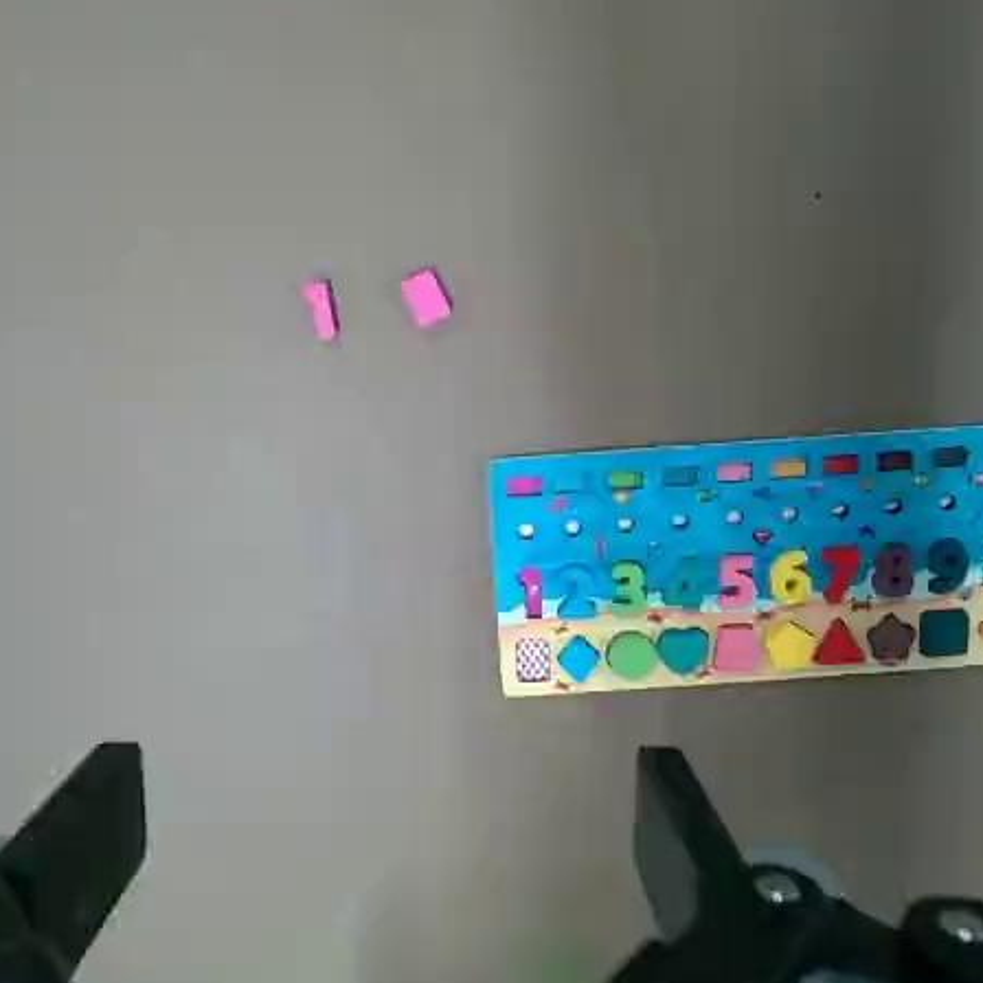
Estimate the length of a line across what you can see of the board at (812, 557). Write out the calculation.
Real size ~ 17.5 cm
Opposite edges: (804, 440), (820, 674)
Apparent size = sqrt((820 - 804)**2 + (674 - 440)**2) = 235 px
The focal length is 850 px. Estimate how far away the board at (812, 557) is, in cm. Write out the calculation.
Distance = focal length * real size / apparent size = 850 * 17.5 / 235 = 63.3 cm
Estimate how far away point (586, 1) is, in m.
0.539
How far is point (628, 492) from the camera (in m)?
0.599
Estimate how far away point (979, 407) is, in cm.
58.6
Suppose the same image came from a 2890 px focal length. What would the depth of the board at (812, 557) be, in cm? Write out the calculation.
Distance = focal length * real size / apparent size = 2890 * 17.5 / 235 = 215.2 cm
